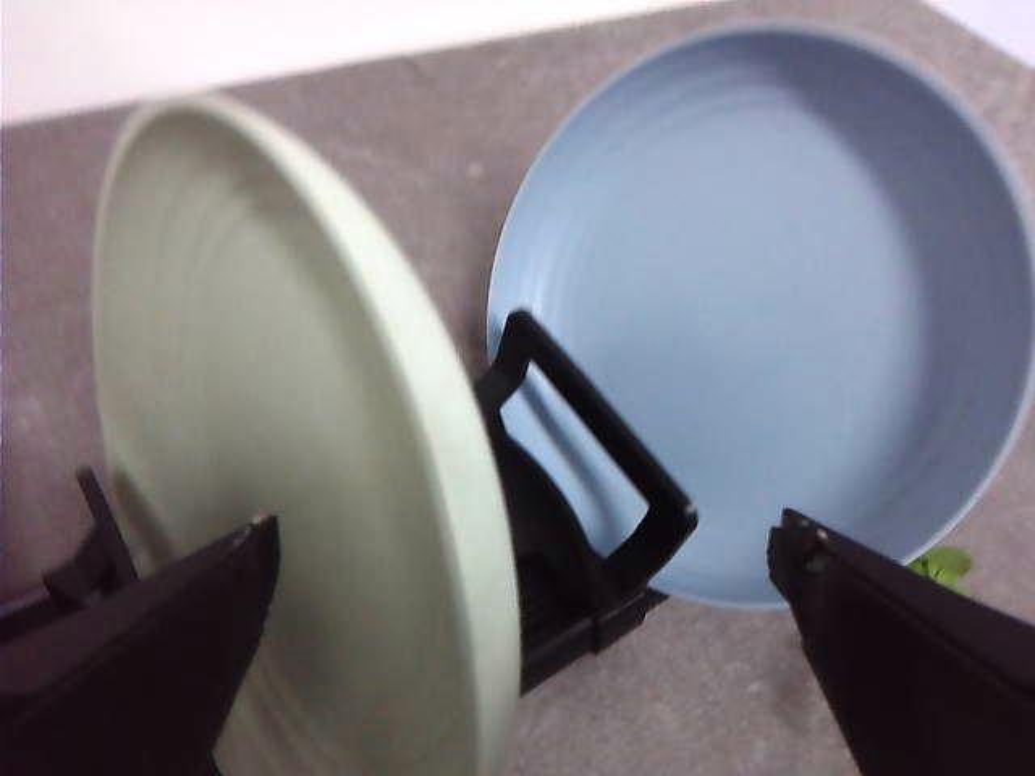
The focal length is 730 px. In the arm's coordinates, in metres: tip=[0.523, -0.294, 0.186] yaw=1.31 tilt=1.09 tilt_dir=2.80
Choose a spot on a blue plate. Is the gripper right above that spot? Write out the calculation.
Blue plate: at (770, 235)
Spot straight below the gripper: below the image
Gap right in the image ≈ 0.095 m
Gap up in the image ≈ 0.152 m
Image right, in the arm's axes = (cos(yaw), sin(yaw)) = (cos(1.31), sin(1.31)) = (0.258, 0.966)
Image up, in the arm's axes = (-sin(yaw), cos(yaw)) = (-0.966, 0.258)
Move = gap right × image right + gap up × image up = 0.095 × (0.258, 0.966) + 0.152 × (-0.966, 0.258) = (-0.122, 0.131) m
Goal = tip + move = (0.523, -0.294) + (-0.122, 0.131) = (0.401, -0.163) m
Distance to move = √((-0.122)² + 0.131²) = 0.179 m
Lined up (within 0.02 m)? 0.179 ≥ 0.02, so no
